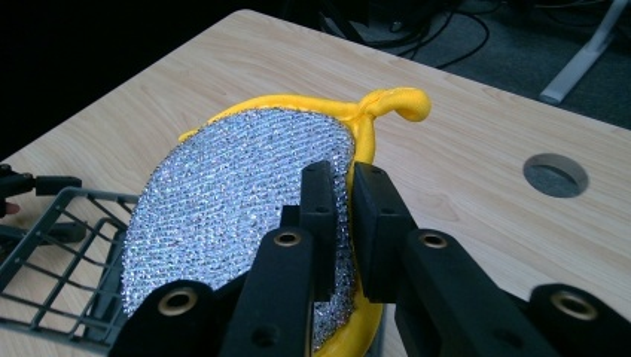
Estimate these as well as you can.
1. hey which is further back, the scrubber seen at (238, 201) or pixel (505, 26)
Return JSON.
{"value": "pixel (505, 26)"}
